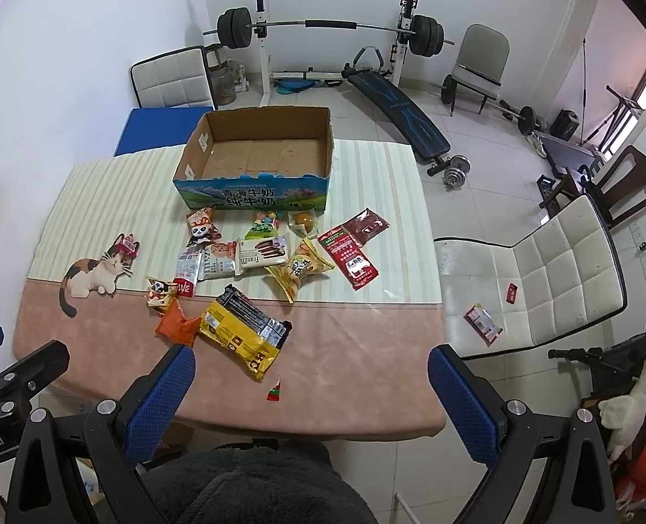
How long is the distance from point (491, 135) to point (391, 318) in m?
2.205

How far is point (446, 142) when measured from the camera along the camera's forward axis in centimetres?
165.0

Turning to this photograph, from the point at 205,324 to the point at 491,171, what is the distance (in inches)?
79.38

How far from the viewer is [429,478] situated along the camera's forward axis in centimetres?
90.5

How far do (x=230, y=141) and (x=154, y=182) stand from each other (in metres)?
0.237

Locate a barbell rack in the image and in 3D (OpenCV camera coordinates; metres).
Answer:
(332, 24), at (0.068, -1.508, 1.335)

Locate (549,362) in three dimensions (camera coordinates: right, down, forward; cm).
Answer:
(127.6, 56.1, 113.5)

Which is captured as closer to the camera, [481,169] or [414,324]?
[414,324]

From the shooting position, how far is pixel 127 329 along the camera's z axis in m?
0.481

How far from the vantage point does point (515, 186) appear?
5.413 feet

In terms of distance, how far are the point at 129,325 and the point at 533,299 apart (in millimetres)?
1223

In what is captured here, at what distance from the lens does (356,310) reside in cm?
53.6

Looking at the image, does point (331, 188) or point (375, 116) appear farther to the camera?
point (375, 116)

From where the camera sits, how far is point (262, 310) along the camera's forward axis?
524 mm

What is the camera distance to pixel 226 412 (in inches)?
17.28

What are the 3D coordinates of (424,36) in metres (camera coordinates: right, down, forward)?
(0.647, -1.427, 1.285)

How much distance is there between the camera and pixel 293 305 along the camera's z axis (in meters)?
0.534

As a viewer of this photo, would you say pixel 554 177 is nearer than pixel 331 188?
No
